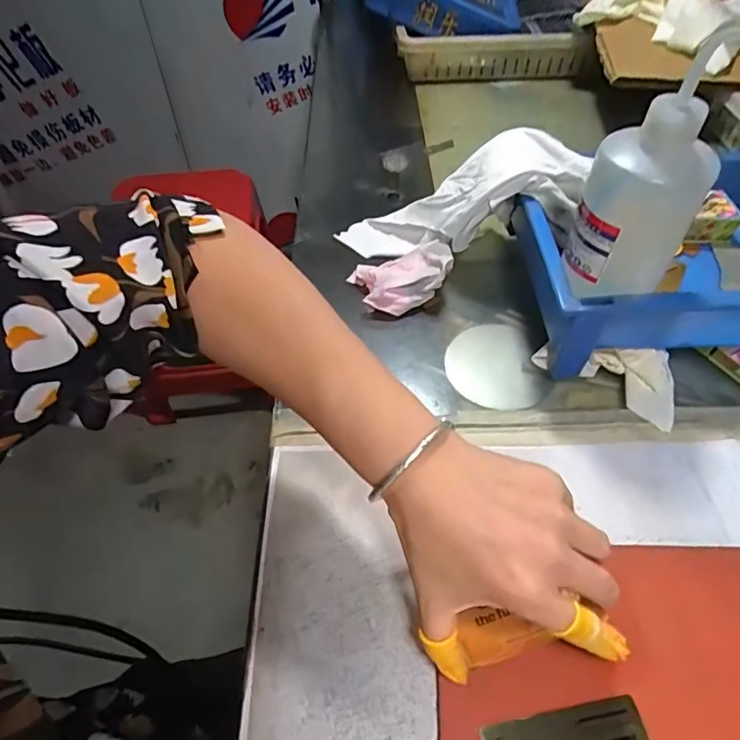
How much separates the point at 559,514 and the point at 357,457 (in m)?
0.10

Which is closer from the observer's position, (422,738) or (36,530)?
(422,738)

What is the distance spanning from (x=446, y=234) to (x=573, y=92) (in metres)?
0.47

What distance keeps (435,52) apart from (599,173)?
1.814ft

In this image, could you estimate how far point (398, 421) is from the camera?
0.869 feet

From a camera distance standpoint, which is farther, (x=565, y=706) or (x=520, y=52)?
(x=520, y=52)

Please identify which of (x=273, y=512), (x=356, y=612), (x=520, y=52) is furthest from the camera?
(x=520, y=52)

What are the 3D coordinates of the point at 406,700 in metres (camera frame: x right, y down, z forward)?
(0.020, 0.181, 0.278)

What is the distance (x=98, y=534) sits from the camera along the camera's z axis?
1.09 meters

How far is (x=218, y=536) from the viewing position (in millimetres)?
1163

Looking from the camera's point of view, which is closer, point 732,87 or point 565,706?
point 565,706

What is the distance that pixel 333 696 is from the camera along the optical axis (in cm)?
27.9

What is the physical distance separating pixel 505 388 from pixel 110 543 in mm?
1043

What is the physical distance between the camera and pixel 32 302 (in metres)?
0.20

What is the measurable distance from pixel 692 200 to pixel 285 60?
1236 millimetres

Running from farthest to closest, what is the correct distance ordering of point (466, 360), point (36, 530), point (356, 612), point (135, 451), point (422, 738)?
point (135, 451) → point (36, 530) → point (466, 360) → point (356, 612) → point (422, 738)

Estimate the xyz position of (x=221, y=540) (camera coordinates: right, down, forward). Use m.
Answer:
(-0.342, 0.391, 1.163)

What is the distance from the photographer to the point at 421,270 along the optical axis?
0.46 meters

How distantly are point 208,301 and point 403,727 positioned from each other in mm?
248

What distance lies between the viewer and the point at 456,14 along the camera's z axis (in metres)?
0.75

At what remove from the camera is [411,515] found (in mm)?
249

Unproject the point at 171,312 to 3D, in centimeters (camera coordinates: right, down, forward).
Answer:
(-9.7, -2.8, 24.8)

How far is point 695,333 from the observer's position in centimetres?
38.7
